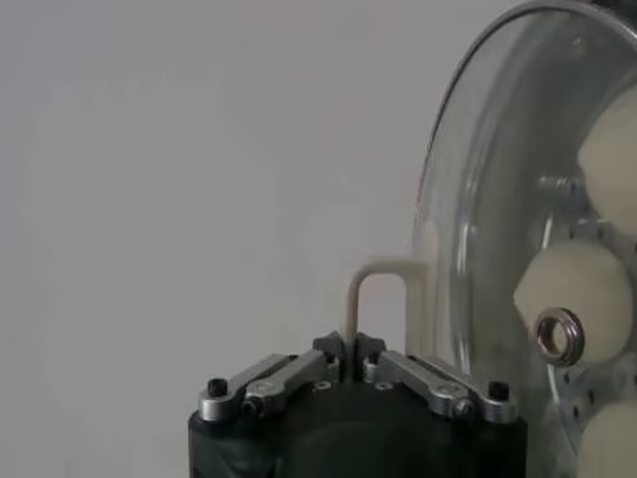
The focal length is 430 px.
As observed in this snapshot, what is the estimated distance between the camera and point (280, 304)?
19.82 inches

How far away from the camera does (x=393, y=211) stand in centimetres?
49.6

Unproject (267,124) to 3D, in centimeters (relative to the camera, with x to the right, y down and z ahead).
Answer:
(-5.9, -13.4, 49.8)

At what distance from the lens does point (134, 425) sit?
0.512 m

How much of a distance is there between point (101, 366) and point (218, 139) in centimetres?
30.7

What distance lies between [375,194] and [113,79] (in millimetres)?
340

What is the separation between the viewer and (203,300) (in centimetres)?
50.5

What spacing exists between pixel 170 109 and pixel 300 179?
0.577 feet

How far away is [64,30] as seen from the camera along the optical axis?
0.509 metres

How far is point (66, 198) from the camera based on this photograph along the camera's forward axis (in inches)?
20.28

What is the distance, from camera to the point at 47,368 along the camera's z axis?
52.1 centimetres

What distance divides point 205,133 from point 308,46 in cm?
15.5

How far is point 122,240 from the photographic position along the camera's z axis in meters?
0.511

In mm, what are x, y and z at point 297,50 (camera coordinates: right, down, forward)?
(-24, -217, 491)

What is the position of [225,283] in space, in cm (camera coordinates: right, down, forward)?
(-11.0, 5.3, 50.5)

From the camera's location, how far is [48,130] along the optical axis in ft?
1.683

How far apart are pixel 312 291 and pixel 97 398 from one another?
292 mm

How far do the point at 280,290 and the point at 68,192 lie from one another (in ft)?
0.929
